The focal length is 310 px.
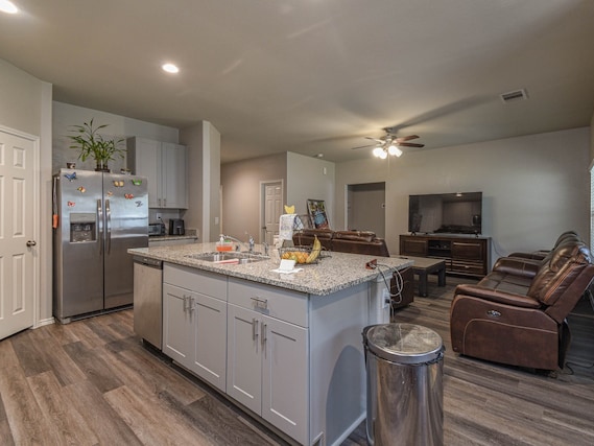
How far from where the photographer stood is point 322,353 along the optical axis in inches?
62.6

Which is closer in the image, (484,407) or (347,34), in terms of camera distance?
(484,407)

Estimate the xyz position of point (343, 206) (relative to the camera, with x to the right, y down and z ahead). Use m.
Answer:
(1.28, -0.45, 8.22)

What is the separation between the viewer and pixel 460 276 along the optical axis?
19.1 feet

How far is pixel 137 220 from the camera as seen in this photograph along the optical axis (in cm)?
416

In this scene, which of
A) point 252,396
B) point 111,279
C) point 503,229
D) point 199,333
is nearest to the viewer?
point 252,396

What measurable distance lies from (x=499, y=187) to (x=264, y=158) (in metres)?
5.11

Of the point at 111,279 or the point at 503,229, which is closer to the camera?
the point at 111,279

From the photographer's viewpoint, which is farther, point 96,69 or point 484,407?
point 96,69

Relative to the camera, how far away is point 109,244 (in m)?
3.92

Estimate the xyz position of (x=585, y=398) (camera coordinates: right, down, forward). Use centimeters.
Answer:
(199, 121, 203)

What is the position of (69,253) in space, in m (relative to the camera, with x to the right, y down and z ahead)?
(-2.61, 0.35, 3.63)

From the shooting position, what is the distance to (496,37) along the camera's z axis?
249cm

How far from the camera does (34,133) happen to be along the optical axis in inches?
136

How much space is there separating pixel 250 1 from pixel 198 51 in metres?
0.87

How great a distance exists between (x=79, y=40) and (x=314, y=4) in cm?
207

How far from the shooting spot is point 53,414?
1977 mm

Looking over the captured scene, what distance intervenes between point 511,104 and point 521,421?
3.84 m

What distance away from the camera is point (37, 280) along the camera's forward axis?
3.49 m

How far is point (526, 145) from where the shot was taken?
17.9 feet

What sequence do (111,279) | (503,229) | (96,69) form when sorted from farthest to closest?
(503,229)
(111,279)
(96,69)

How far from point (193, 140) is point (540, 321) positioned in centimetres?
498

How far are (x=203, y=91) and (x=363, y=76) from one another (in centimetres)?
190
